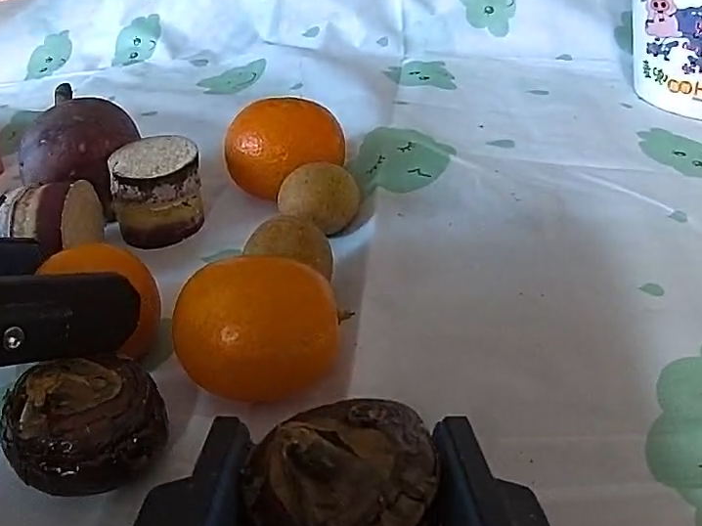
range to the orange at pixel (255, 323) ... 13.0 centimetres
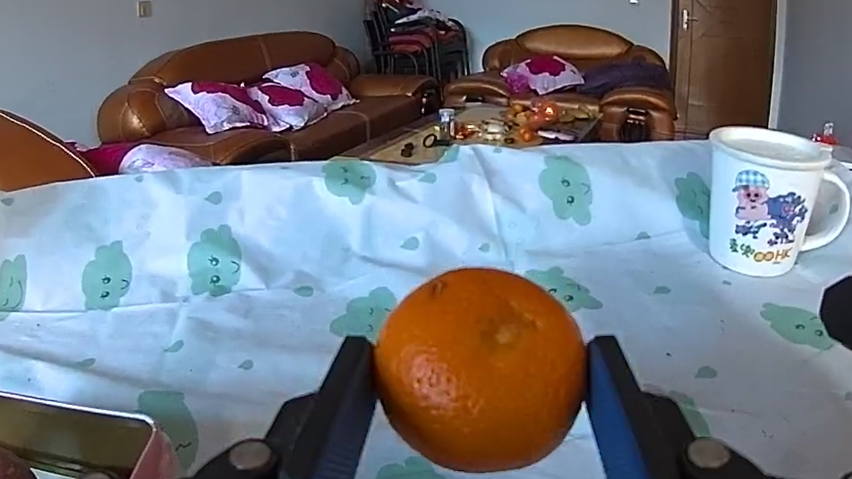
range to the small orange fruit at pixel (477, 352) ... 10.3 centimetres
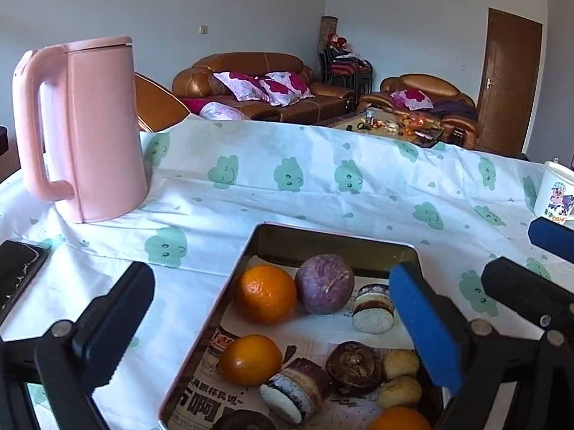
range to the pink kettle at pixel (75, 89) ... 26.1 centimetres
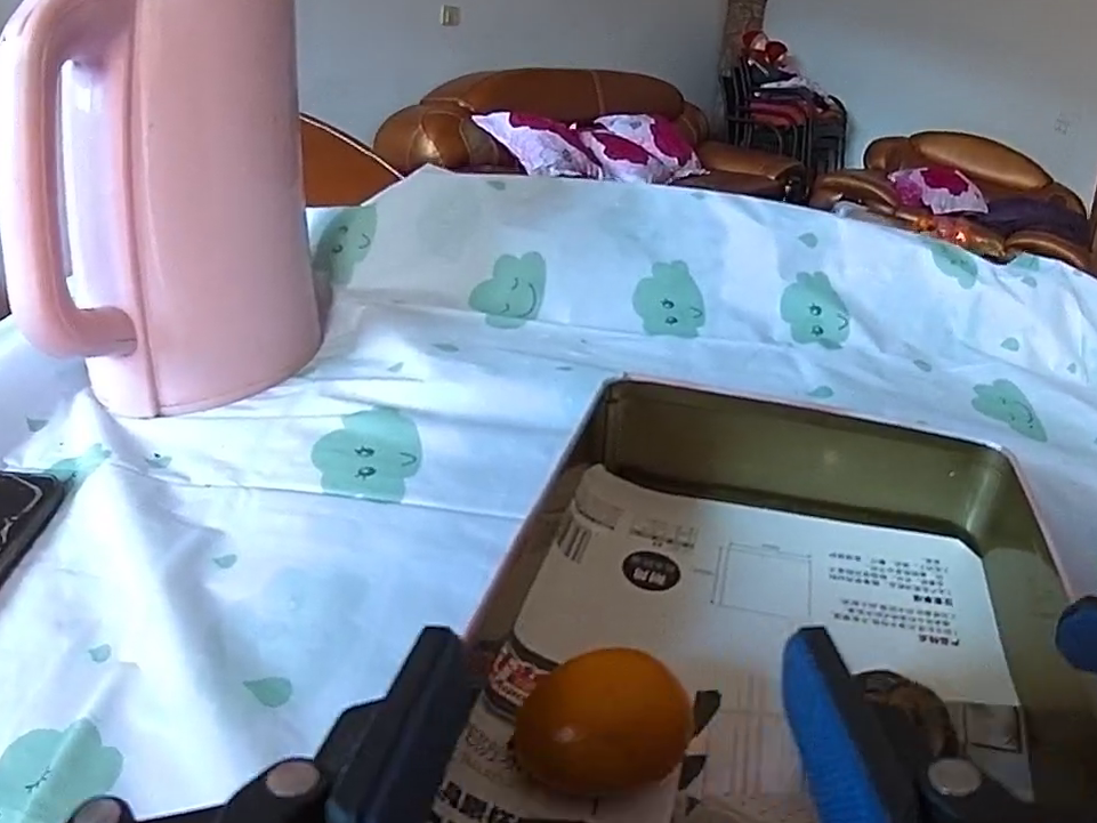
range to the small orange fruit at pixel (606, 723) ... 14.1 centimetres
